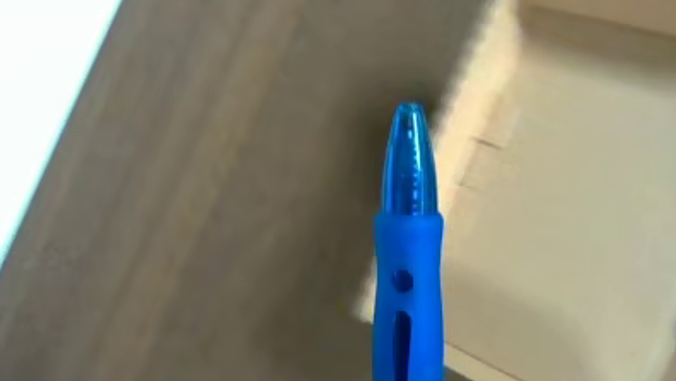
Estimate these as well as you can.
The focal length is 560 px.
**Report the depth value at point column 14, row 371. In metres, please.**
0.460 metres from the camera.

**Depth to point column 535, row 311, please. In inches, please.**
About 10.6 inches.

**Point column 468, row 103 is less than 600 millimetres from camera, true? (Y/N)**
Y

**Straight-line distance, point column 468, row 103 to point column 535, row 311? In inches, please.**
That's roughly 4.4 inches.

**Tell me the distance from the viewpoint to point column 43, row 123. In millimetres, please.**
Approximately 466 millimetres.

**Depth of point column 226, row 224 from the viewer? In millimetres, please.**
Depth: 422 millimetres.

